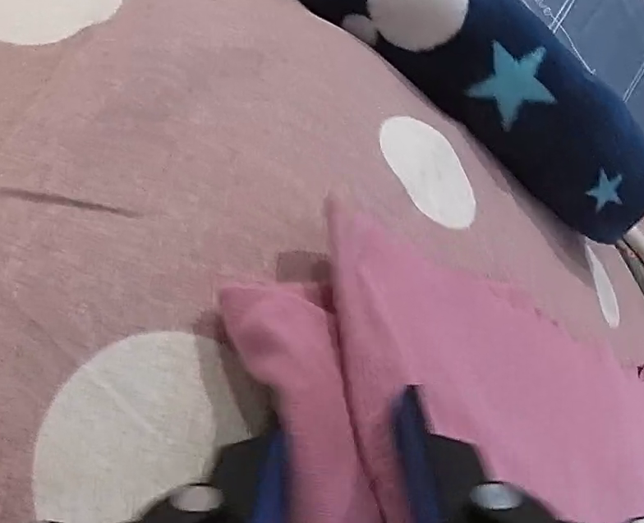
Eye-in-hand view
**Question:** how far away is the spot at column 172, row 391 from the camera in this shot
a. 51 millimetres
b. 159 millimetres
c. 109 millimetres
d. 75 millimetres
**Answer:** c. 109 millimetres

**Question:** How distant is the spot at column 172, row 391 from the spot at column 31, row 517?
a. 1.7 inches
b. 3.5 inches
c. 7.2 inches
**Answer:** a. 1.7 inches

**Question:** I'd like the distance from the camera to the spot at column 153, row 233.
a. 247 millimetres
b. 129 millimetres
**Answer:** b. 129 millimetres

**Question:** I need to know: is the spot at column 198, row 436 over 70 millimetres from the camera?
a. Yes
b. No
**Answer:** a. Yes

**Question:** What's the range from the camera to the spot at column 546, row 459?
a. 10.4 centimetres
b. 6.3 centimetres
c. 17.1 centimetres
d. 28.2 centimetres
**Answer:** c. 17.1 centimetres

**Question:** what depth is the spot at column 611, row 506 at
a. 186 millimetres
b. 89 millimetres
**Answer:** a. 186 millimetres

